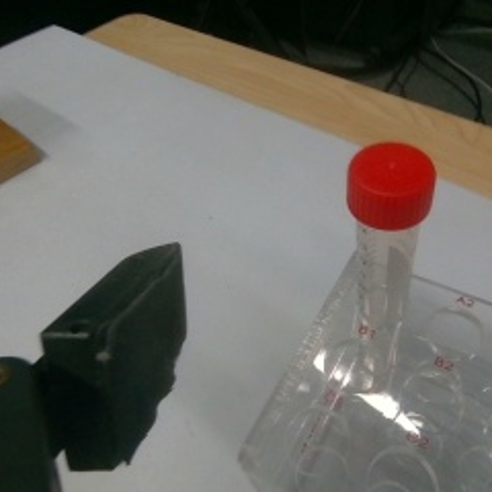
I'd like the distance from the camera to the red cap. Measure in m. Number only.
0.101

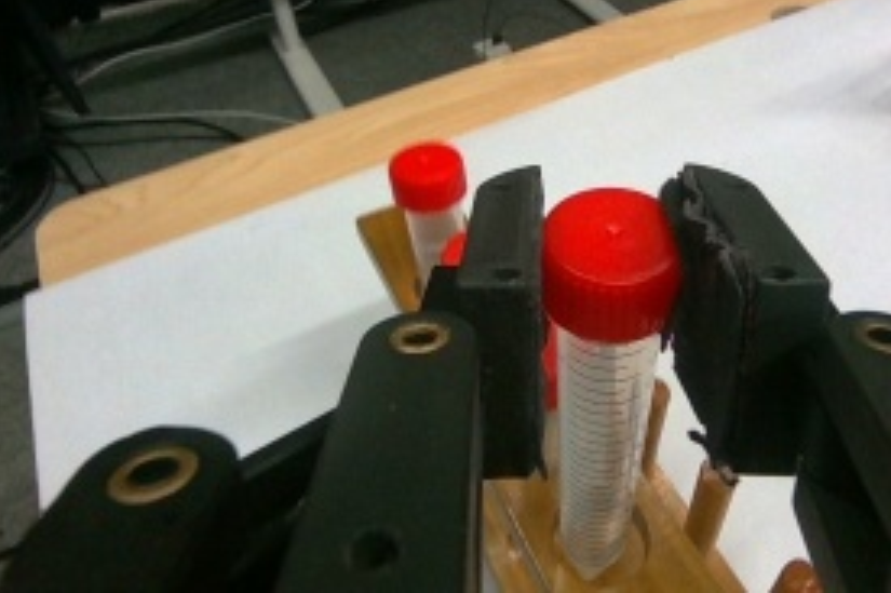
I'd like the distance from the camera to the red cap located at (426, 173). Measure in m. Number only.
0.192

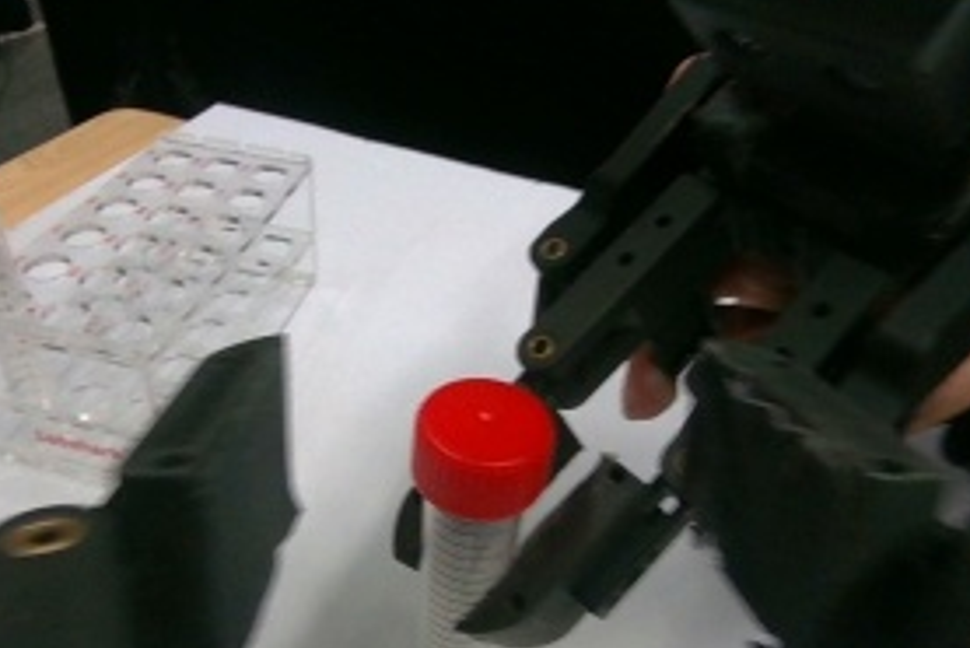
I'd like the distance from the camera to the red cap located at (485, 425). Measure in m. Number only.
0.113

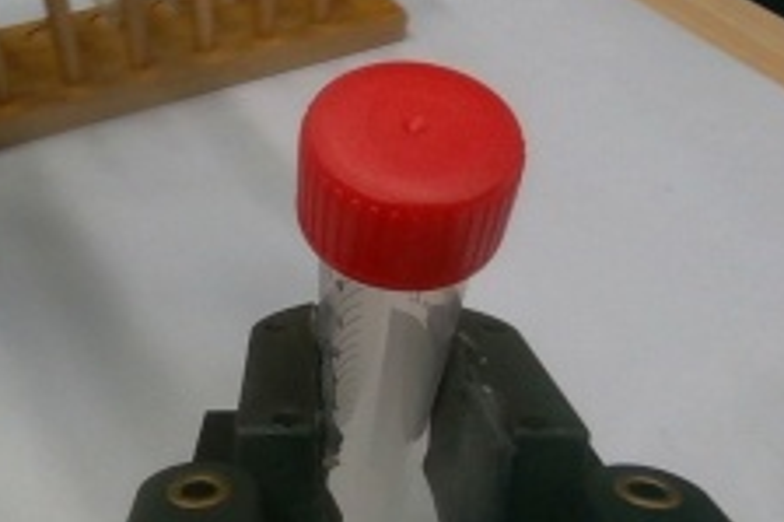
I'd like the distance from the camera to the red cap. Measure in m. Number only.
0.057

